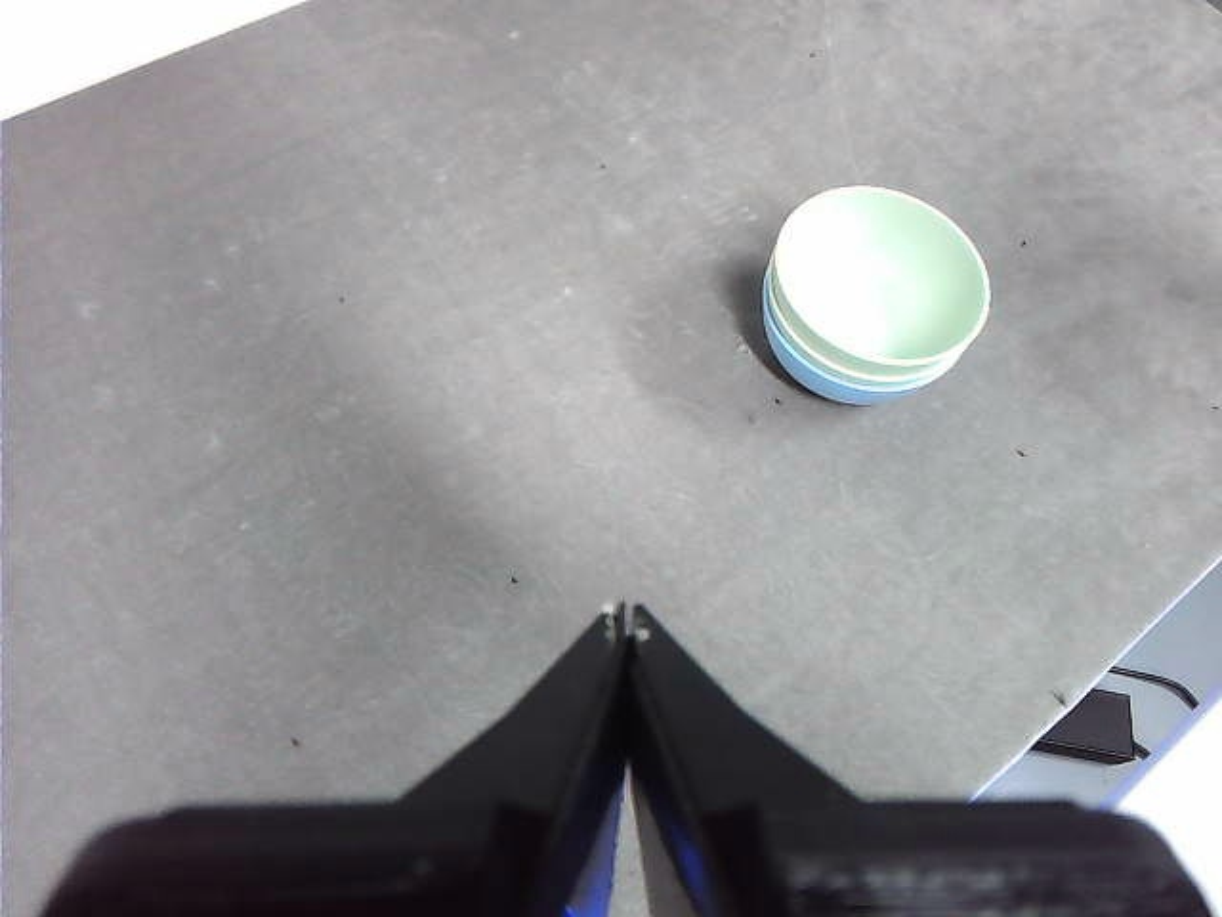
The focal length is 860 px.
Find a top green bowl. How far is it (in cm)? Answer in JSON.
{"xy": [881, 281], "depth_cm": 59.5}
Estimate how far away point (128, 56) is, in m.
0.687
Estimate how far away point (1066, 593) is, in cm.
54.6
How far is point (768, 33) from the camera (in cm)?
76.8
